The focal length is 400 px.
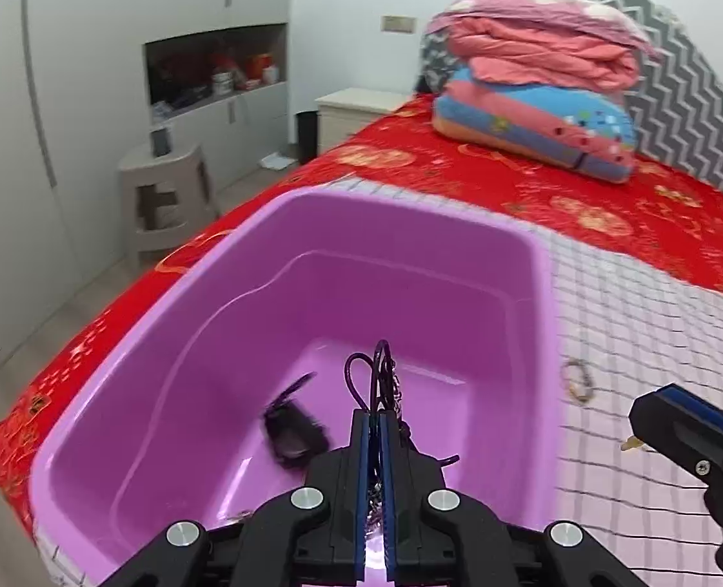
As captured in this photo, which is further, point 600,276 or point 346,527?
point 600,276

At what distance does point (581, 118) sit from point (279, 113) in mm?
1779

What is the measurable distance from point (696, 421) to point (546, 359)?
0.399ft

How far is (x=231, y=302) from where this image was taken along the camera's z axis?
31.1 centimetres

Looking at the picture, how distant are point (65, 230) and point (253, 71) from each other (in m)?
1.446

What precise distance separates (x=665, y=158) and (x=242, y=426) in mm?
1918

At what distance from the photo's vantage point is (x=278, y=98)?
2.111m

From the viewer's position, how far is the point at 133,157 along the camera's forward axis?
1.162m

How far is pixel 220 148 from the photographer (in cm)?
183.3

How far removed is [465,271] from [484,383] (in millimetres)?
113

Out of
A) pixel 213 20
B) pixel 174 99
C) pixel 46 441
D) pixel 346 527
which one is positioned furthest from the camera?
pixel 174 99

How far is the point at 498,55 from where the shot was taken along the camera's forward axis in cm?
94.0

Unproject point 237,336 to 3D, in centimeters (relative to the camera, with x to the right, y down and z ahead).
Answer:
(-10.6, 3.5, 32.3)

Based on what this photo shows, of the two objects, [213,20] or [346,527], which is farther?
[213,20]

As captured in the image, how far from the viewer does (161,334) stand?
23.8 cm

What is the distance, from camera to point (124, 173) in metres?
1.100

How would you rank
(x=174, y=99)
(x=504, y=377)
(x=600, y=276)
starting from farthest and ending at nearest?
(x=174, y=99) → (x=600, y=276) → (x=504, y=377)

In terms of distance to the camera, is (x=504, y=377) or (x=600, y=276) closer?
(x=504, y=377)

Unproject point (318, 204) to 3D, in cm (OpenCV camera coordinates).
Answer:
(-4.2, -8.6, 37.4)

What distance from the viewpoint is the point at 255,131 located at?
2044mm

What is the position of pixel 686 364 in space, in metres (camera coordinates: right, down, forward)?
(0.514, 0.102, 0.462)

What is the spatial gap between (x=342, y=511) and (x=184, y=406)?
23.3cm

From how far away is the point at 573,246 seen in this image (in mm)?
693
